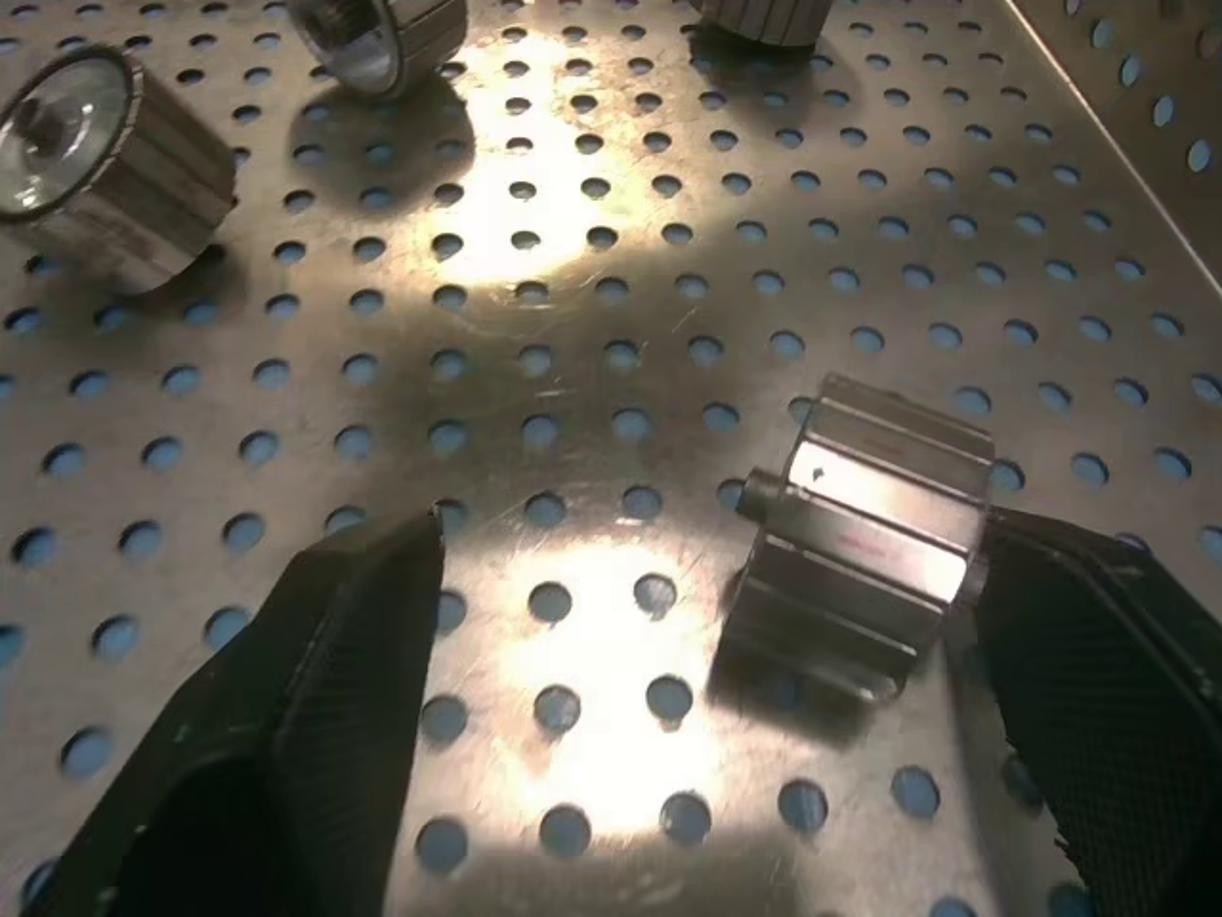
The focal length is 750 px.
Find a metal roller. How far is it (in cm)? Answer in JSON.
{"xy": [117, 180], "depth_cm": 11.2}
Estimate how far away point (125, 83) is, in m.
0.115
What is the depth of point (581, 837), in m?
0.089
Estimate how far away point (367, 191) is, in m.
0.149
